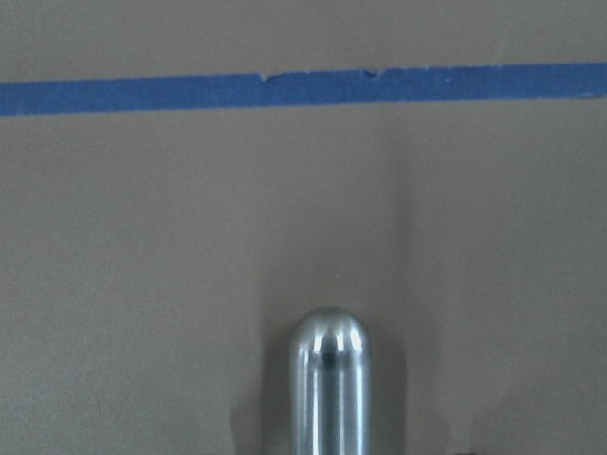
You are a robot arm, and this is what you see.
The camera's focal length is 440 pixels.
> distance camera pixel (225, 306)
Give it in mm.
144 mm
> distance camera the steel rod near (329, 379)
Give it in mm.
130 mm
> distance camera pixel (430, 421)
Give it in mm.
148 mm
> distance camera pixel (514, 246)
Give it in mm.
138 mm
